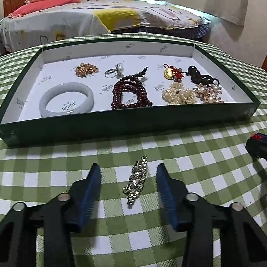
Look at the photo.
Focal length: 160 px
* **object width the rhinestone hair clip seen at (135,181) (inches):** 0.5
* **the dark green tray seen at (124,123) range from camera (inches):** 5.5
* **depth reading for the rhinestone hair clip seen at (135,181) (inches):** 4.8
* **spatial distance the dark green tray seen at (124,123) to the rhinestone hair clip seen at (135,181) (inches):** 2.0
